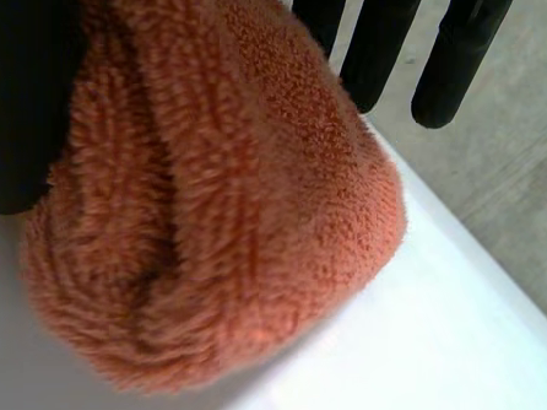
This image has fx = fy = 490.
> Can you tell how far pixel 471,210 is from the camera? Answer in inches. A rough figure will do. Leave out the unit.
25
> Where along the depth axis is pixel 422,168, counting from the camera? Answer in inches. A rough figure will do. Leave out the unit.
26
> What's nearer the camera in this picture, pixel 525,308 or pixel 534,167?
pixel 525,308
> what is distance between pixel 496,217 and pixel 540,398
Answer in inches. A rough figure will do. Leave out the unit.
13
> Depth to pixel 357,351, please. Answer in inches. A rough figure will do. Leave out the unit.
8
